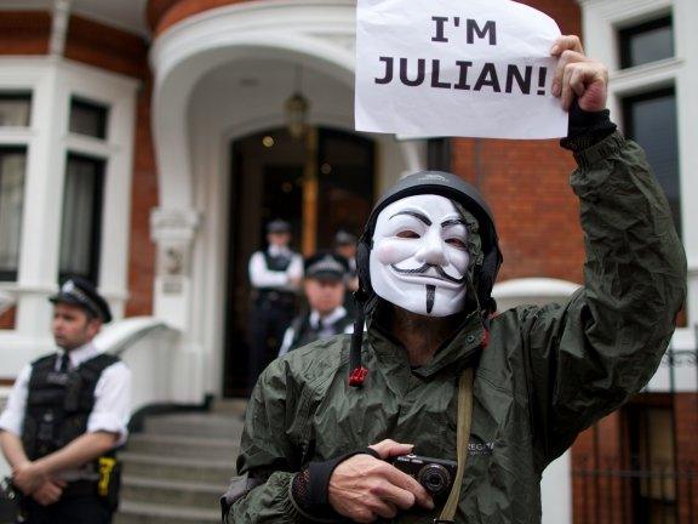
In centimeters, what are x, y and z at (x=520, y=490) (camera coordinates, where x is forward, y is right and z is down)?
(169, 39, 52)

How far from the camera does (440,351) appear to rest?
71.8 inches

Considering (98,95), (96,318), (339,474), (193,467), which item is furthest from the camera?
(98,95)

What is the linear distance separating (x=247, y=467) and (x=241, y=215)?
828 centimetres

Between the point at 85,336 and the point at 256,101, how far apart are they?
6.10 metres

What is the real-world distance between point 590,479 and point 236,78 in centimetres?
608

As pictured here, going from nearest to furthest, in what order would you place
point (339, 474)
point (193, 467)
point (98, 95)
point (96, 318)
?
point (339, 474) < point (96, 318) < point (193, 467) < point (98, 95)

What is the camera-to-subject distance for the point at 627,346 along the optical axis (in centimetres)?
165

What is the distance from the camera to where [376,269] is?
1.98 meters

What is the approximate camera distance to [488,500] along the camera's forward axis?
5.47 ft

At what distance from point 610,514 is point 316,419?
480 cm

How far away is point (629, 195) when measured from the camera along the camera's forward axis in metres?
1.64

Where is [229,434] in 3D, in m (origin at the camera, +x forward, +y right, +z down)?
(7.22, -1.18, 1.71)

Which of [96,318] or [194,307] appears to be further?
[194,307]

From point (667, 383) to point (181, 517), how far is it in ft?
13.7

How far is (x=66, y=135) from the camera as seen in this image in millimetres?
8591

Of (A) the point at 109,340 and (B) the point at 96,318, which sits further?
(A) the point at 109,340

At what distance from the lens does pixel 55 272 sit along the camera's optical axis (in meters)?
8.38

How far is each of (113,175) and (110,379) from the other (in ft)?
19.1

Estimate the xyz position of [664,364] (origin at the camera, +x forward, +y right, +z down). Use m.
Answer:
(6.22, 2.60, 0.85)

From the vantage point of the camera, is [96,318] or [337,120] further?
[337,120]

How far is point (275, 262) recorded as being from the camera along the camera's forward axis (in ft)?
24.9

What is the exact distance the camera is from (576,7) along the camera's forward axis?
24.4 ft
